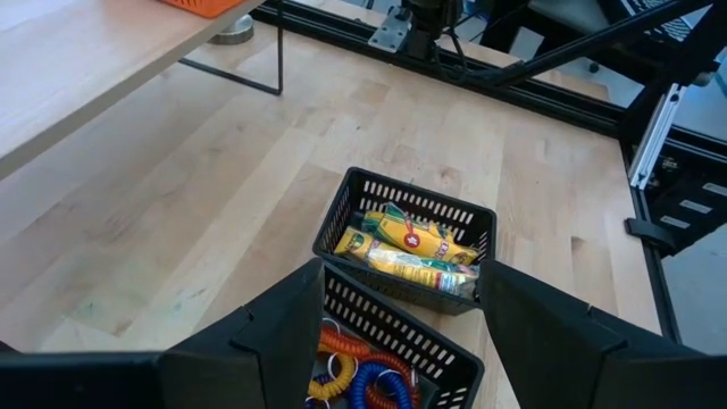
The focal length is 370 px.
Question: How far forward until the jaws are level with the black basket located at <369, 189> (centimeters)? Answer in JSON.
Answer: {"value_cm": 26.9}

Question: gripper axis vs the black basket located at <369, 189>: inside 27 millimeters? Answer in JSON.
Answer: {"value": false}

